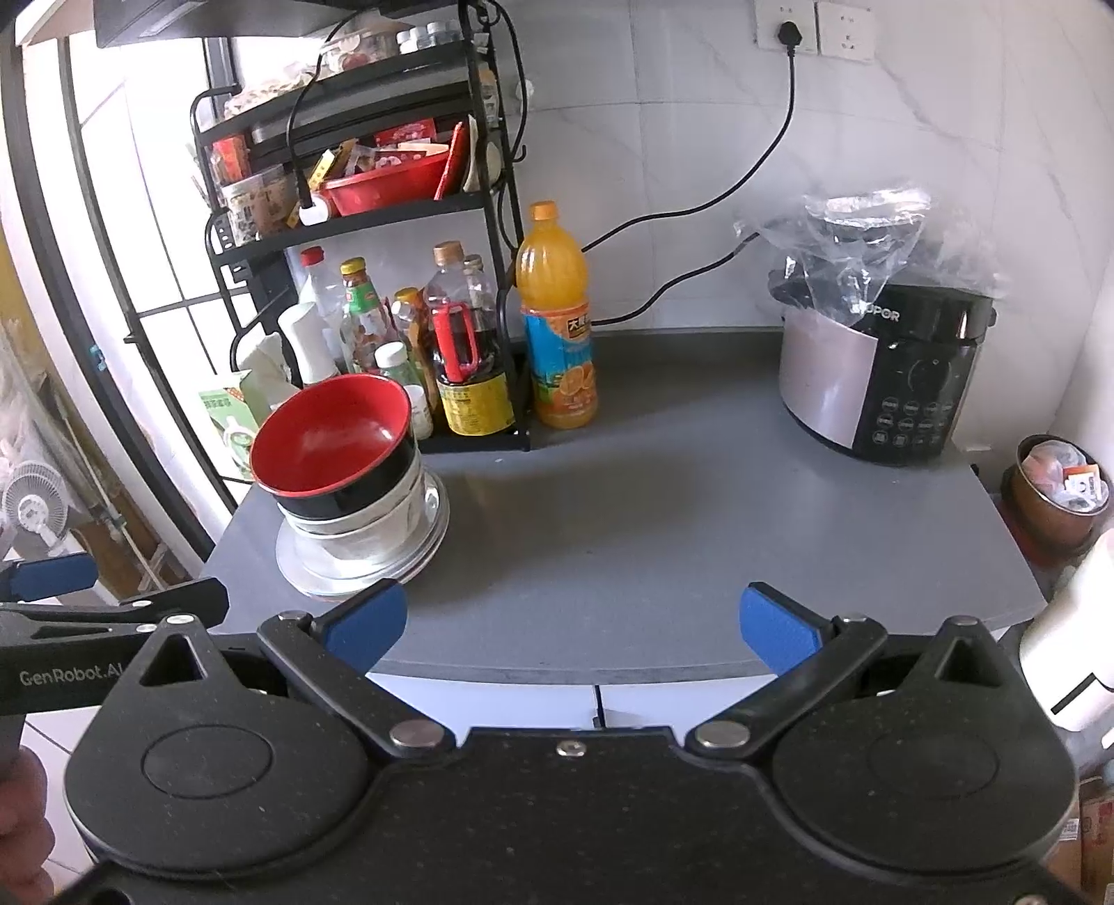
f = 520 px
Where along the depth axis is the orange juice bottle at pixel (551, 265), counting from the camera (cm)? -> I'd estimate 54 centimetres.
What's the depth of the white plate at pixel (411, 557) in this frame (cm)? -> I'd say 48 centimetres.
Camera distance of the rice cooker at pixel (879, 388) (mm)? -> The camera is 477 millimetres from the rice cooker at pixel (879, 388).
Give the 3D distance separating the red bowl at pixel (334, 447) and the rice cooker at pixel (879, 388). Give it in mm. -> 575 millimetres
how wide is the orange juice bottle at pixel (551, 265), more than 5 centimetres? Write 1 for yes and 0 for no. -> 1
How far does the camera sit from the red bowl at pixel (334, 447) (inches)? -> The camera is 19 inches from the red bowl at pixel (334, 447).
